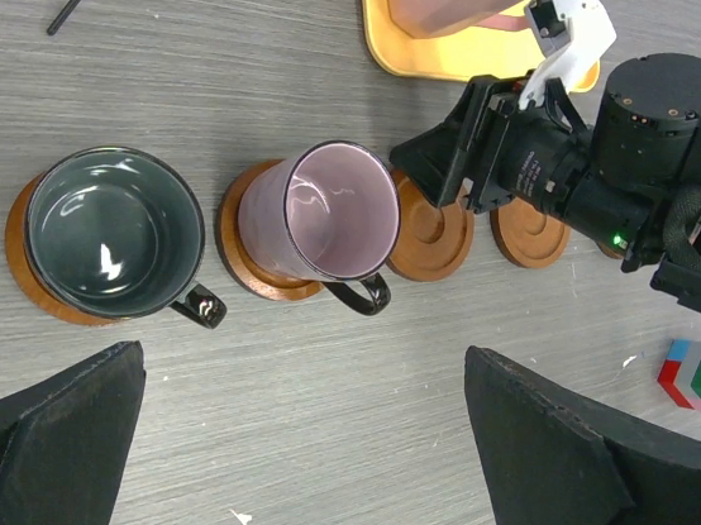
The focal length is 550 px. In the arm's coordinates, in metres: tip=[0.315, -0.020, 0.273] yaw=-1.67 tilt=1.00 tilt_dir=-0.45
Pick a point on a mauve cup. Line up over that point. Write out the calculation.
Mauve cup: at (320, 206)
Spot straight below the gripper: (130, 327)
Offset right in the image ≈ 0.139 m
Offset up in the image ≈ 0.093 m
Image right, in the arm's axes = (cos(yaw), sin(yaw)) = (cos(-1.67), sin(-1.67)) = (-0.099, -0.995)
Image up, in the arm's axes = (-sin(yaw), cos(yaw)) = (0.995, -0.099)
Move = offset right * image right + offset up * image up = 0.139 * (-0.099, -0.995) + 0.093 * (0.995, -0.099) = (0.079, -0.148) m
Goal = tip + move = (0.315, -0.020) + (0.079, -0.148) = (0.394, -0.168) m
Distance to move = sqrt(0.079^2 + (-0.148)^2) = 0.168 m
Already lined up (within 0.02 m)? 0.168 >= 0.02, so no
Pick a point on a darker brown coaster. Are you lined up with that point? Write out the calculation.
Darker brown coaster: at (272, 286)
Spot straight below the gripper: (130, 327)
Offset right in the image ≈ 0.102 m
Offset up in the image ≈ 0.030 m
Image right, in the arm's axes = (cos(yaw), sin(yaw)) = (cos(-1.67), sin(-1.67)) = (-0.099, -0.995)
Image up, in the arm's axes = (-sin(yaw), cos(yaw)) = (0.995, -0.099)
Move = offset right * image right + offset up * image up = 0.102 * (-0.099, -0.995) + 0.030 * (0.995, -0.099) = (0.020, -0.104) m
Goal = tip + move = (0.315, -0.020) + (0.020, -0.104) = (0.335, -0.124) m
Distance to move = sqrt(0.020^2 + (-0.104)^2) = 0.106 m
Lined up (within 0.02 m)? 0.106 >= 0.02, so no
